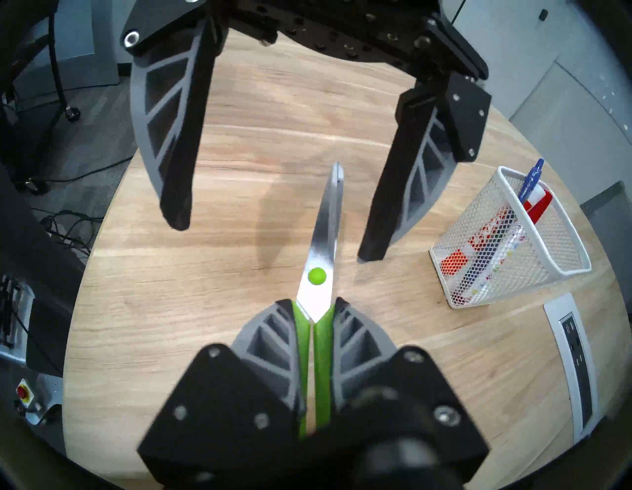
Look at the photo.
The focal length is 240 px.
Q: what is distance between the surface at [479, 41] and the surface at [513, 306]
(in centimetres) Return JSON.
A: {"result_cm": 215.2}
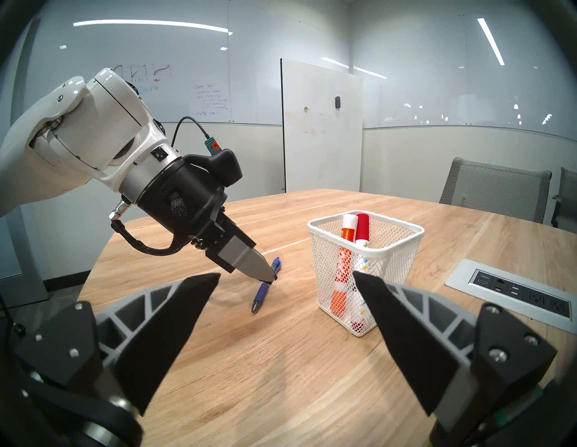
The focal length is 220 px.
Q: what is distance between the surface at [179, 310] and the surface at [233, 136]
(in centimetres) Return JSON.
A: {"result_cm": 217.1}
